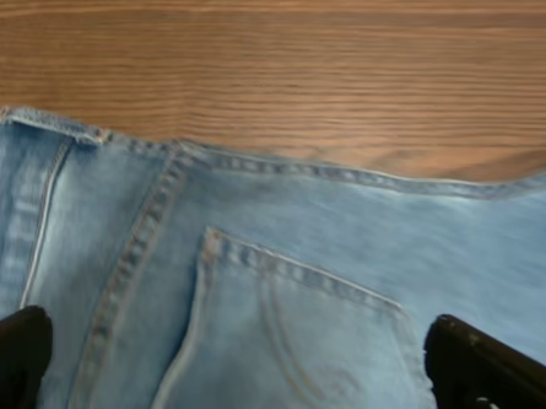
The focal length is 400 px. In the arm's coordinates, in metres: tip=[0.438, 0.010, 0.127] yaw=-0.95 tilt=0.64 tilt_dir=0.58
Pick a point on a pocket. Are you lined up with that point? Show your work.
Pocket: pixel (302, 334)
Where the gripper would land if it went straight down: (232, 291)
Offset right in the picture ≈ 0.040 m
Offset up in the picture ≈ -0.024 m
Picture right, in the arm's axes = (cos(yaw), sin(yaw)) = (cos(-0.95), sin(-0.95)) = (0.582, -0.813)
Picture up, in the arm's axes = (-sin(yaw), cos(yaw)) = (0.813, 0.582)
Move = offset right × picture right + offset up × picture up = 0.040 × (0.582, -0.813) + (-0.024) × (0.813, 0.582) = (0.004, -0.046) m
New position = tip + move = (0.438, 0.010) + (0.004, -0.046) = (0.442, -0.036) m
Distance to move = √(0.004² + (-0.046)²) = 0.046 m
Lined up (within 0.02 m)? 0.046 ≥ 0.02, so no
